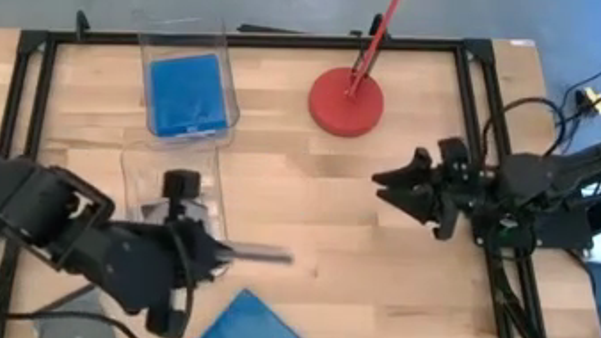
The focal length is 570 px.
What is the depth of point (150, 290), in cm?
50.4
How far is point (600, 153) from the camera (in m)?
0.820
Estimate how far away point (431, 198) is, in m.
0.788
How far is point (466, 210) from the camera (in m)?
0.831
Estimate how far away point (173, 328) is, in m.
0.596
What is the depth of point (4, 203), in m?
0.520
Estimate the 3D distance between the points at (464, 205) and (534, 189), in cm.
10.5
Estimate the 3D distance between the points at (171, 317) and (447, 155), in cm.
44.3
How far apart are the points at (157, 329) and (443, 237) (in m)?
0.407
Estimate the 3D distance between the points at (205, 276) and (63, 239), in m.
0.143
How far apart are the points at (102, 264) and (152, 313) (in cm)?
16.0
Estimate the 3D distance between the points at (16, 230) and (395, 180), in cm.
57.0
